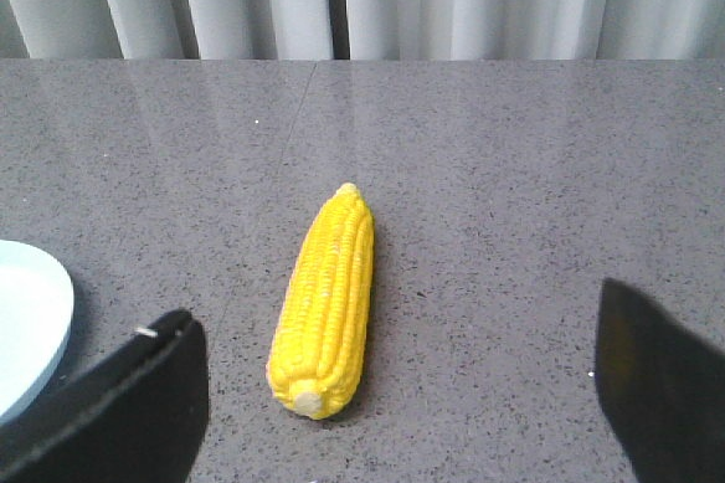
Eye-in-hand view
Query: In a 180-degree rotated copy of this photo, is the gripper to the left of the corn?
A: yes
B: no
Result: A
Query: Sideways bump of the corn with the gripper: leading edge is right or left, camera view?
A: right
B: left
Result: B
